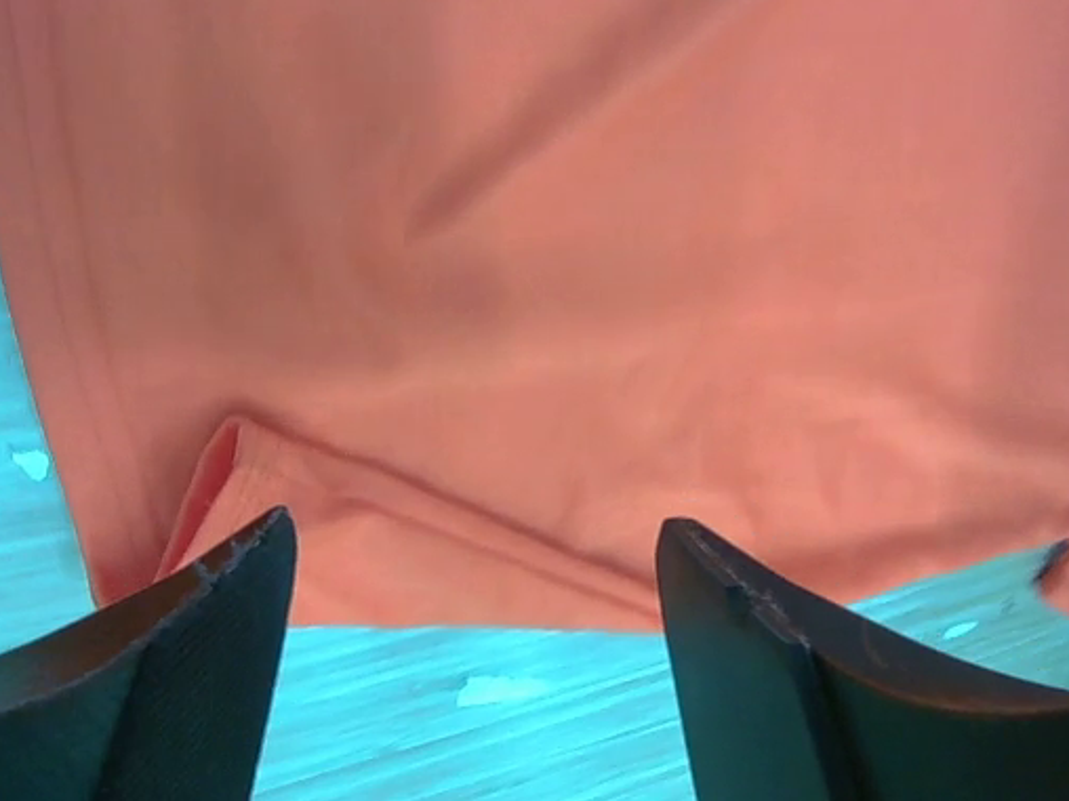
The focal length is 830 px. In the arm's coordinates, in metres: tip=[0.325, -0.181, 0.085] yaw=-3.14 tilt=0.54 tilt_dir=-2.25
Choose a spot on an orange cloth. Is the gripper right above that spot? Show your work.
Orange cloth: pixel (562, 230)
Spot straight below the gripper: (382, 375)
Error right in the image ≈ 0.048 m
Error up in the image ≈ 0.033 m
Image right, in the arm's axes = (cos(yaw), sin(yaw)) = (cos(-3.14), sin(-3.14)) = (-1.000, -0.002)
Image up, in the arm's axes = (-sin(yaw), cos(yaw)) = (0.002, -1.000)
Move = error right × image right + error up × image up = 0.048 × (-1.000, -0.002) + 0.033 × (0.002, -1.000) = (-0.048, -0.033) m
Target = tip + move = (0.325, -0.181) + (-0.048, -0.033) = (0.277, -0.214) m
Length of the move = √((-0.048)² + (-0.033)²) = 0.058 m
Lined up (within 0.02 m)? 0.058 ≥ 0.02, so no
